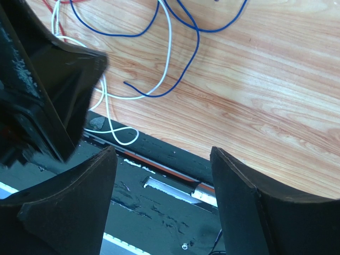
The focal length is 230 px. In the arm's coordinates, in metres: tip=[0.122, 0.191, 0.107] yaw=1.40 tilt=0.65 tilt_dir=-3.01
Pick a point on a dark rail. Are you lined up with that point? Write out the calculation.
Dark rail: at (169, 154)
Where the gripper would land, going straight down: (184, 119)
Offset right in the picture ≈ -0.021 m
Offset up in the picture ≈ -0.049 m
Picture right, in the arm's axes = (cos(yaw), sin(yaw)) = (cos(1.40), sin(1.40)) = (0.170, 0.985)
Picture up, in the arm's axes = (-sin(yaw), cos(yaw)) = (-0.985, 0.170)
Move = offset right × picture right + offset up × picture up = -0.021 × (0.170, 0.985) + (-0.049) × (-0.985, 0.170) = (0.045, -0.029) m
New position = tip + move = (0.122, 0.191) + (0.045, -0.029) = (0.167, 0.162) m
Distance to move = √(0.045² + (-0.029)²) = 0.054 m
Lined up (within 0.02 m)? 0.054 ≥ 0.02, so no
